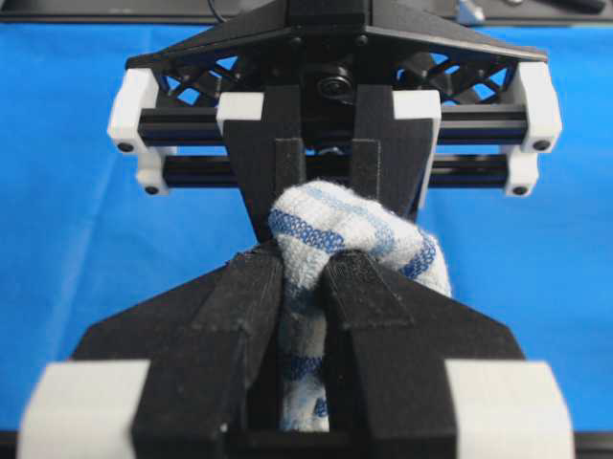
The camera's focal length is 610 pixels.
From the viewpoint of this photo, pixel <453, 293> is 0.145 m away.
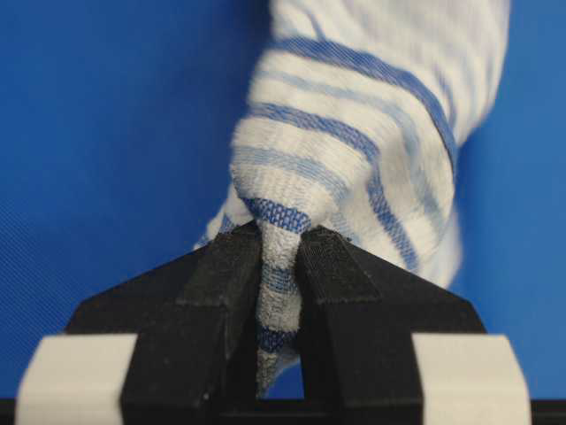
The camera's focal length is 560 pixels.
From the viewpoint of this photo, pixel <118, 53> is 0.251 m away.
